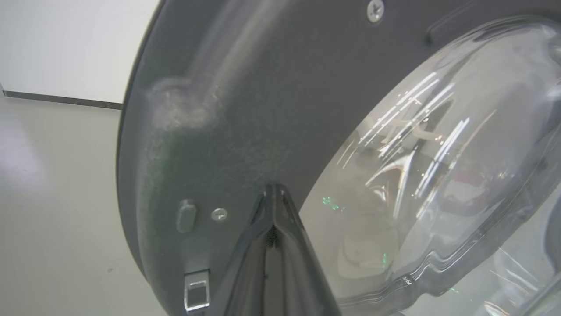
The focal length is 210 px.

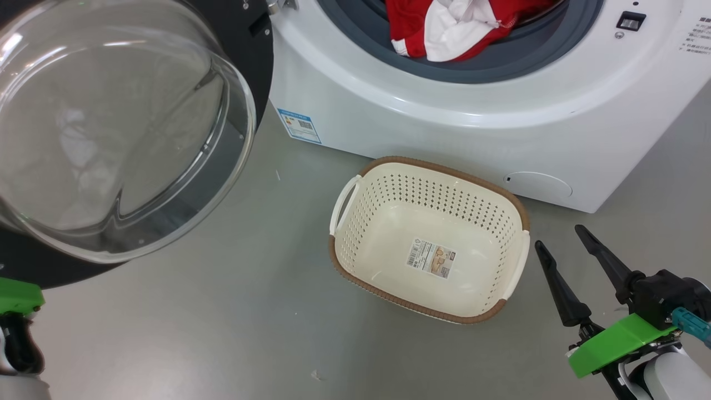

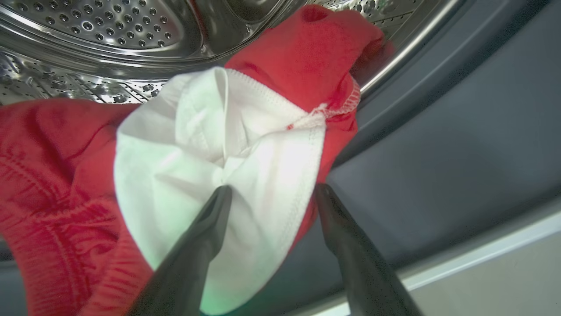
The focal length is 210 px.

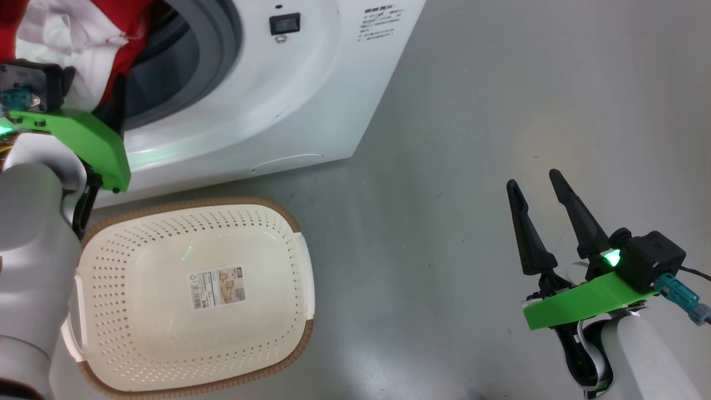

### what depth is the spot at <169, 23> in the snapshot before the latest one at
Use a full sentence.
By my estimate, the spot at <169, 23> in the snapshot before the latest one is 10.9 inches from the camera.

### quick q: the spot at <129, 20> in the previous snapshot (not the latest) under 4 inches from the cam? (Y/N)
N

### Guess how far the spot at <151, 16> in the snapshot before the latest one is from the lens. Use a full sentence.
The image puts the spot at <151, 16> in the snapshot before the latest one at a depth of 10.5 inches.

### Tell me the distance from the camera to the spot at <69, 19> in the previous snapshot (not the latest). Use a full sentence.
The spot at <69, 19> in the previous snapshot (not the latest) is at a depth of 9.6 inches.

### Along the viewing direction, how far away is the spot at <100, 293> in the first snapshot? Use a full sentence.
Looking through the camera, the spot at <100, 293> in the first snapshot is about 17.6 inches away.

